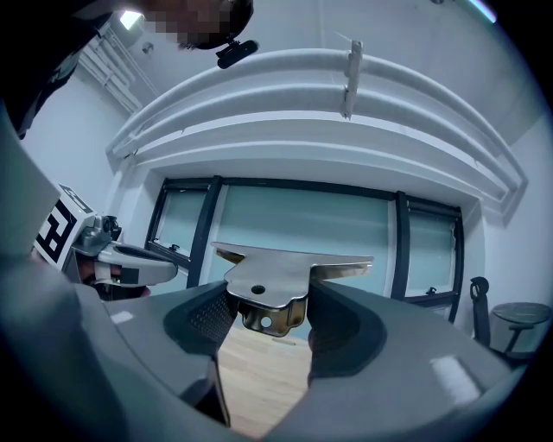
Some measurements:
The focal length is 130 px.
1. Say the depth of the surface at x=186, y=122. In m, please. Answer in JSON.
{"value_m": 0.718}
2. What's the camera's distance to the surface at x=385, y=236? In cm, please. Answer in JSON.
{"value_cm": 84.2}
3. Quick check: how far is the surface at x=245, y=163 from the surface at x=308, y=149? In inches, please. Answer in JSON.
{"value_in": 17.4}
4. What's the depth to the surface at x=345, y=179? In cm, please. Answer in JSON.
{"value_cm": 86.5}
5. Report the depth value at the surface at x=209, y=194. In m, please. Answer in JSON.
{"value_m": 1.114}
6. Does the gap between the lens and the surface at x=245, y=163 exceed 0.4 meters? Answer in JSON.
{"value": true}
